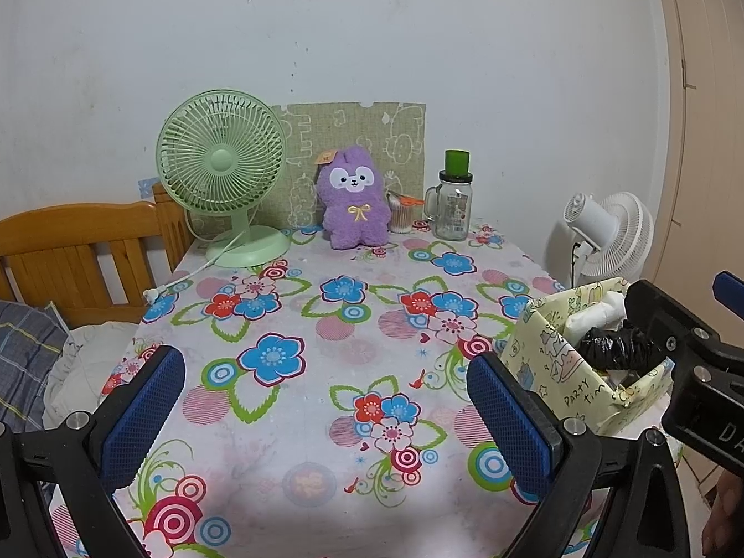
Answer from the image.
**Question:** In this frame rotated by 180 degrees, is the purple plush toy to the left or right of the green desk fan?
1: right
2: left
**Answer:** 2

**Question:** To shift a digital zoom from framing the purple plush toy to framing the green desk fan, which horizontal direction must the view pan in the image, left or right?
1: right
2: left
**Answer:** 2

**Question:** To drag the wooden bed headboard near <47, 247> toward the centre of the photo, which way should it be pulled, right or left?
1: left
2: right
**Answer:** 2

